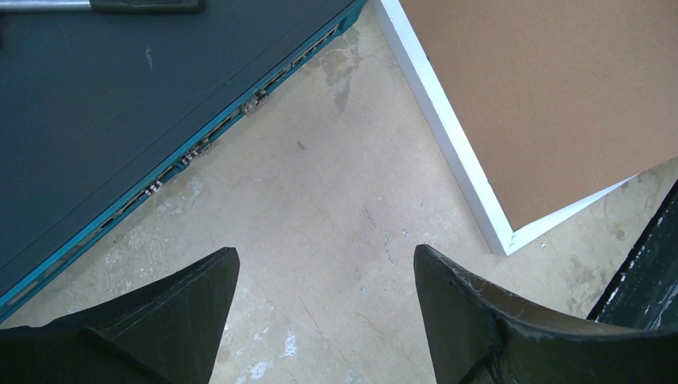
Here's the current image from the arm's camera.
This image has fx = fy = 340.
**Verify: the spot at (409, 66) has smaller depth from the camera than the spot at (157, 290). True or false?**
false

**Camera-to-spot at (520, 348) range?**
Its depth is about 0.063 metres.

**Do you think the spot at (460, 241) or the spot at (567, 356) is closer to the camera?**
Going with the spot at (567, 356).

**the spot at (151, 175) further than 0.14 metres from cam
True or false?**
true

